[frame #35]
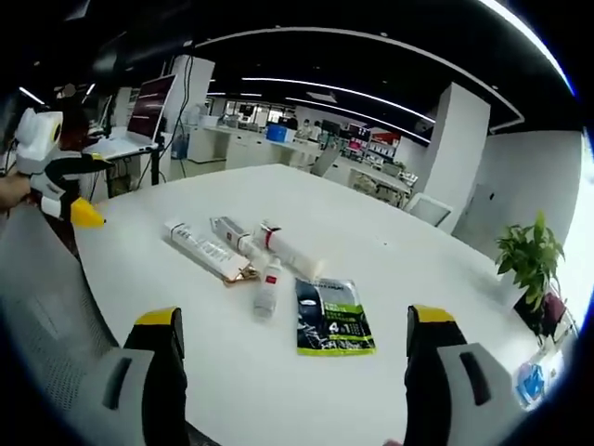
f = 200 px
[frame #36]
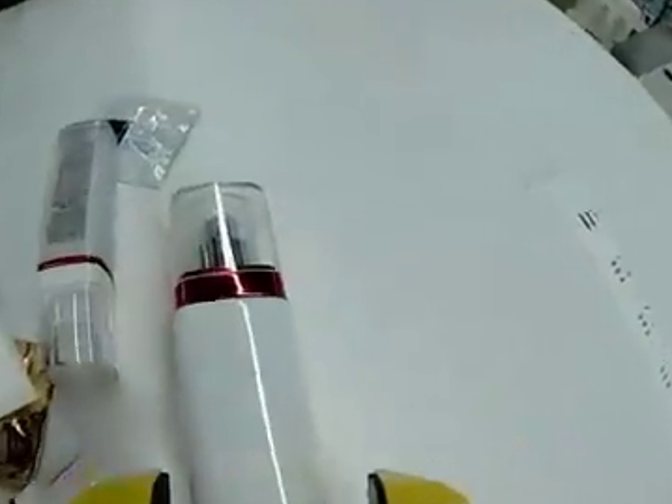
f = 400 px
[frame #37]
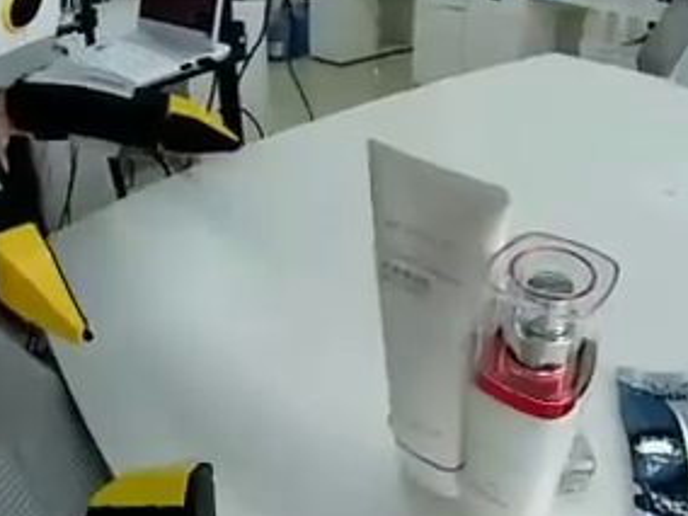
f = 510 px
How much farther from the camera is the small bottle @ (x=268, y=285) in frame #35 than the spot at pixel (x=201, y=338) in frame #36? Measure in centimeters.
15.5 cm
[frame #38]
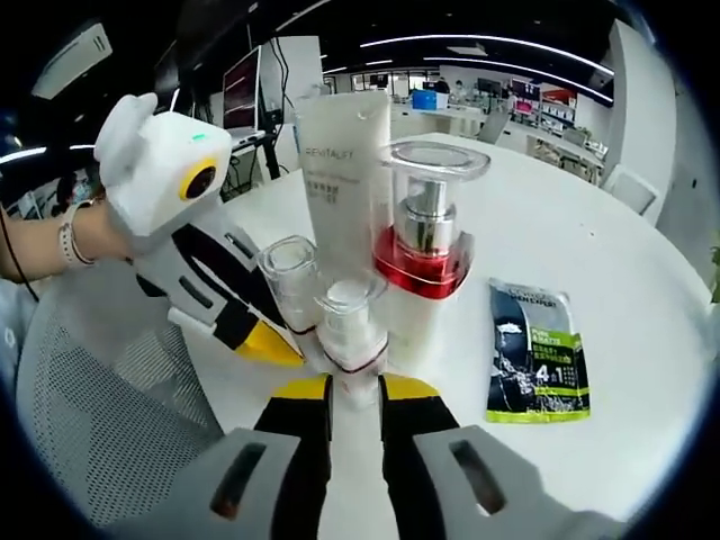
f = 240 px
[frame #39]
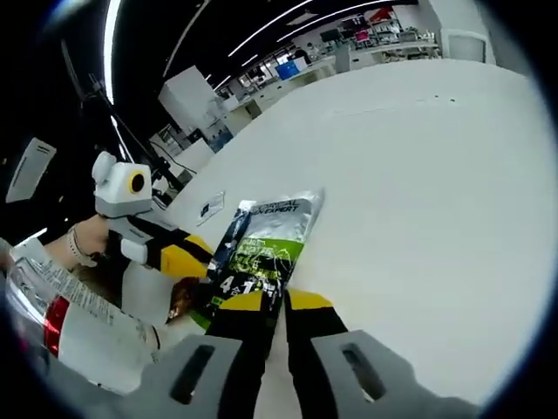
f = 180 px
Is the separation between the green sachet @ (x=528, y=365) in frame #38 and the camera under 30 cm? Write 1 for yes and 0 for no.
1
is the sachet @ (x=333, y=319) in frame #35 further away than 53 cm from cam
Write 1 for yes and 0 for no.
0
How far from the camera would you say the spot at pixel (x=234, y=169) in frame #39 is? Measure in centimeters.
37.2 cm
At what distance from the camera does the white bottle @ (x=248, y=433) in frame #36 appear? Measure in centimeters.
10.1 cm
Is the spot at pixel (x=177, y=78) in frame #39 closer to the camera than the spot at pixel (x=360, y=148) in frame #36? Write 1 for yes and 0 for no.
0
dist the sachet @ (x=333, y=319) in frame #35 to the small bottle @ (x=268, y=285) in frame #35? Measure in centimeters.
10.9 cm
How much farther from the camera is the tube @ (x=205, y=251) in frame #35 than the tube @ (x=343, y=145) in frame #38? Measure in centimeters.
21.4 cm
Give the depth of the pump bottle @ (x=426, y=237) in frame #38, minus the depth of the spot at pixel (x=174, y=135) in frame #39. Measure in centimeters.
-380.1 cm
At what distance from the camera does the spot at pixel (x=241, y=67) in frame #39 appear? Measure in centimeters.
413.8 cm
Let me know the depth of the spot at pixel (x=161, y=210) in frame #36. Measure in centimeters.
16.8 cm
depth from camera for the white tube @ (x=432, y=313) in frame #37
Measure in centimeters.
18.4 cm
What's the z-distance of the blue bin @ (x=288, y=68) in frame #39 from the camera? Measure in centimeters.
197.9 cm
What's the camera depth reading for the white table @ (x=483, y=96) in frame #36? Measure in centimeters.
28.3 cm
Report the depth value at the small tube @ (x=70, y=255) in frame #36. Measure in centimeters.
11.9 cm
